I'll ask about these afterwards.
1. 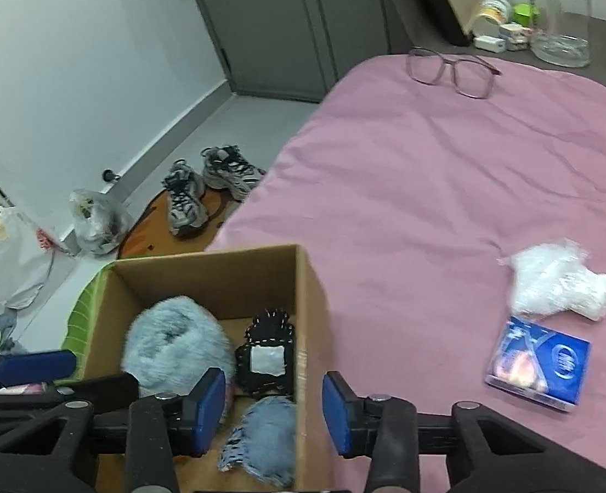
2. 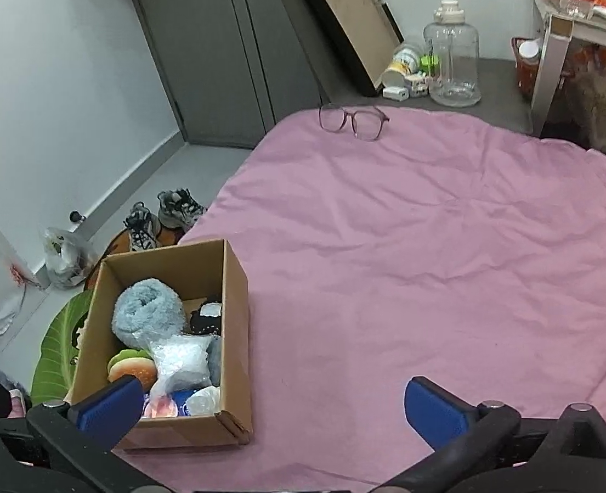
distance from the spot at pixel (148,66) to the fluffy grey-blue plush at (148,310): 147.6 centimetres
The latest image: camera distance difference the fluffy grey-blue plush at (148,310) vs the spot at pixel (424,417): 29.9 centimetres
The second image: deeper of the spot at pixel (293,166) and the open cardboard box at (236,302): The spot at pixel (293,166)
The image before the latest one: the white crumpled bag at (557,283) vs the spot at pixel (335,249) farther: The spot at pixel (335,249)
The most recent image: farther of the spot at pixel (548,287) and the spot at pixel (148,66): The spot at pixel (148,66)
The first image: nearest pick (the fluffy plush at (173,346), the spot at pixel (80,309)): The fluffy plush at (173,346)
